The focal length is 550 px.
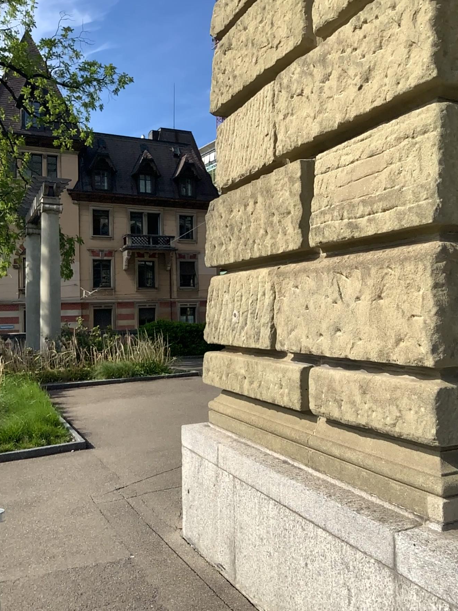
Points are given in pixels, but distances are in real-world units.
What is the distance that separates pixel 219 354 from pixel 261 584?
1.31m

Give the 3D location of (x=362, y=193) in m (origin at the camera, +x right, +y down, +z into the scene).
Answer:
(0.56, -0.47, 2.29)

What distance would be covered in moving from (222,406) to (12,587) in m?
1.53

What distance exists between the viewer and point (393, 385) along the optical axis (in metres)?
2.11

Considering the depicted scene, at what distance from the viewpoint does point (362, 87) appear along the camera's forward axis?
2.25 meters

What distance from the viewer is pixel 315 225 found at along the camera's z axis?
2567 millimetres

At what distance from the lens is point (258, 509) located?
2766 mm

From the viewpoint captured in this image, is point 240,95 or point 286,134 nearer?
point 286,134

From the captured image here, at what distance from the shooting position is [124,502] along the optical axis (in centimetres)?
440

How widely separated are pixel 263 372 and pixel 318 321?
23.6 inches

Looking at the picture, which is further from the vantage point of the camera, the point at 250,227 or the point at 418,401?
the point at 250,227

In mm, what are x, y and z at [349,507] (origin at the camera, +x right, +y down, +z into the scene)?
(479, 804, 2224)

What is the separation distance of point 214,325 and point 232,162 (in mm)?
1023

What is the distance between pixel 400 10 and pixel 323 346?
4.55 ft

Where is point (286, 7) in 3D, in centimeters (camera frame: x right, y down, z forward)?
(29, -151, 276)

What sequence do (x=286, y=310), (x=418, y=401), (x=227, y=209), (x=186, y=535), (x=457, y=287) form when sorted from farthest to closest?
(x=186, y=535)
(x=227, y=209)
(x=286, y=310)
(x=418, y=401)
(x=457, y=287)

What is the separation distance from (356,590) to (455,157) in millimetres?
1618

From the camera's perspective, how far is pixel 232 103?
3527mm

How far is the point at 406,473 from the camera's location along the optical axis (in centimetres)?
208

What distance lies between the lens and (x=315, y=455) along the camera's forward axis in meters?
2.58

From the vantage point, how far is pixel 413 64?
202 cm

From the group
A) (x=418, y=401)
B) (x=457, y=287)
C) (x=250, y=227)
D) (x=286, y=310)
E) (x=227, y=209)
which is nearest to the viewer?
(x=457, y=287)

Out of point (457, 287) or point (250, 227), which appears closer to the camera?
point (457, 287)
